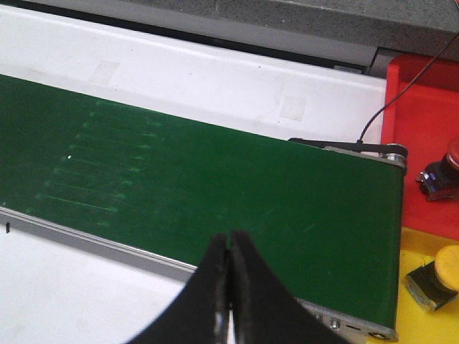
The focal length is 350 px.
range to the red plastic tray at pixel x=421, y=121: 446 millimeters
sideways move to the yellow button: Right 173 millimeters
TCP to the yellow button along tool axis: 136 millimeters
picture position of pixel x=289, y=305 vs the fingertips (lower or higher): Lower
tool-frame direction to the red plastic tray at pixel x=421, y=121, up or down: Down
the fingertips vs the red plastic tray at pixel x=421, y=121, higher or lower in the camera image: Lower
